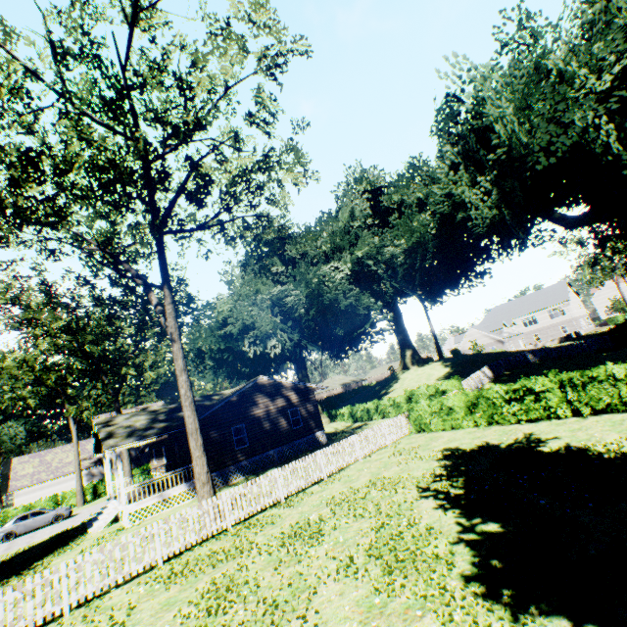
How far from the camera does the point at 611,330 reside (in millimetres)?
34062

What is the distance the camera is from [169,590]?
28.7ft

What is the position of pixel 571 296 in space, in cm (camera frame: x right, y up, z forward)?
(5399, 359, 6556)

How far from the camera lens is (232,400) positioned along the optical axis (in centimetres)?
2370

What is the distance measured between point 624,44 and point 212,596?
82.2 feet

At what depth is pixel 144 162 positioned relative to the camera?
13328mm

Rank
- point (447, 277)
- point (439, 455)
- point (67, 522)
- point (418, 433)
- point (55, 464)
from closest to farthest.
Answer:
point (439, 455), point (418, 433), point (67, 522), point (447, 277), point (55, 464)

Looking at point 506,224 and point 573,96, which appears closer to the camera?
point 573,96

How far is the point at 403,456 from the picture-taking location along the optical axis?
15.5 meters

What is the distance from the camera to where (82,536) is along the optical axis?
18859 millimetres

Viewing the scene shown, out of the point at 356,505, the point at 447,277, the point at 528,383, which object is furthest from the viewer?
the point at 447,277

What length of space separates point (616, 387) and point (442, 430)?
8.55 meters

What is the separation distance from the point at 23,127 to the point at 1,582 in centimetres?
1940

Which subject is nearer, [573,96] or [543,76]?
[573,96]

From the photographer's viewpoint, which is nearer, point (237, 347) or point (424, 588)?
point (424, 588)

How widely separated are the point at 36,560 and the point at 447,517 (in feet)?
69.0

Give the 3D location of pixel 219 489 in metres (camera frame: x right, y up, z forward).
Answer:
(-6.18, -11.61, 20.70)

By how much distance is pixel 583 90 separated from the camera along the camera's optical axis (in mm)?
15094

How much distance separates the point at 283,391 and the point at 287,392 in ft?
1.25

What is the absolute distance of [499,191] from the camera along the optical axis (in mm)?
21688

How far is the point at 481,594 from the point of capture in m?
5.33

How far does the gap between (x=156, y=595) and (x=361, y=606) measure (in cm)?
647

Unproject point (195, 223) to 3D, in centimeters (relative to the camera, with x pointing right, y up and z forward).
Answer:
(-726, 551, 1928)
